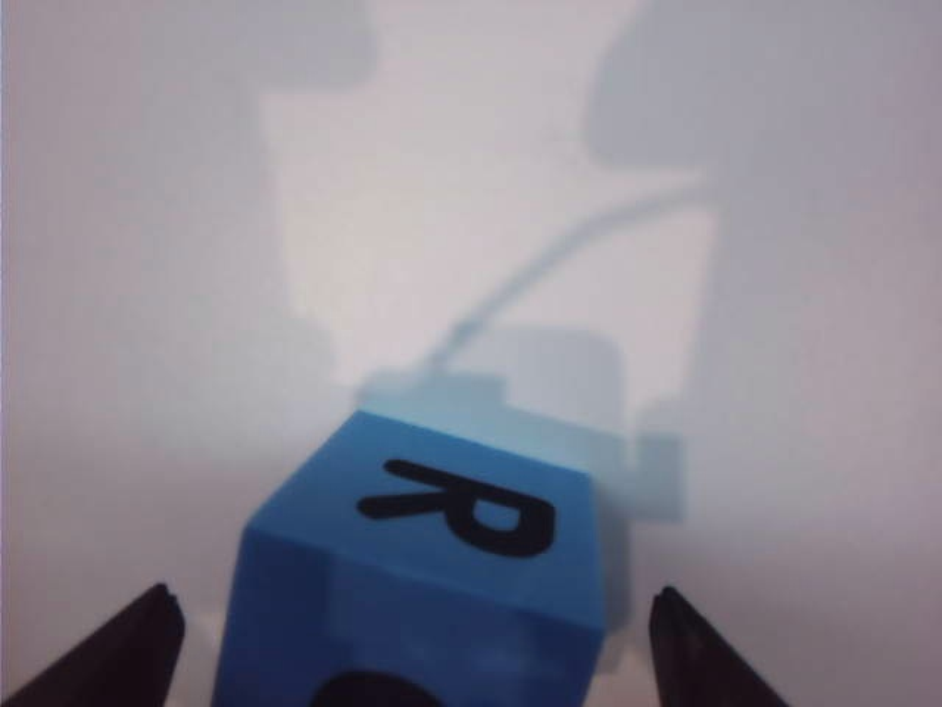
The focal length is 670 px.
**Check the distance from my fingertips to the blue block. A rough figure will do. Spell it out.**
nine millimetres

